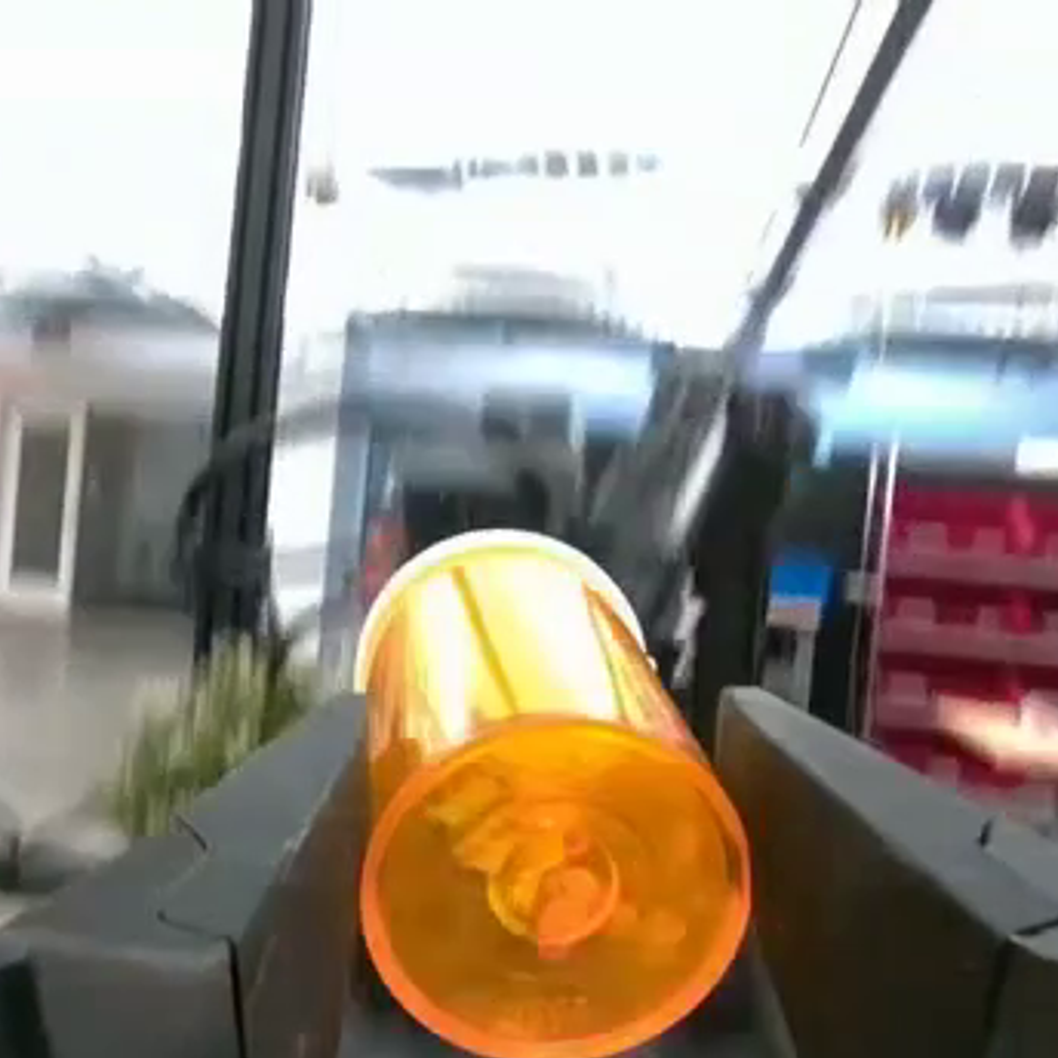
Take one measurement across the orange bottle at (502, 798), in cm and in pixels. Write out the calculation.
True span ≈ 3.3 cm
Edges: (375, 800), (725, 795)
Span in the image = √((725 - 375)² + (800 - 795)²) = 350 px
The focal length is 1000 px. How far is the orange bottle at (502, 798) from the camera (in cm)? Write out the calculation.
Depth = focal length × true span / span in the image = 1000 × 3.3 / 350 = 9.4 cm
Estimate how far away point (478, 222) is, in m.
3.667
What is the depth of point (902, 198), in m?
3.771
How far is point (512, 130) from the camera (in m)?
3.604
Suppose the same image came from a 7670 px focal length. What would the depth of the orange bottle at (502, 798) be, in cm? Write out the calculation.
Depth = focal length × true span / span in the image = 7670 × 3.3 / 350 = 72.3 cm
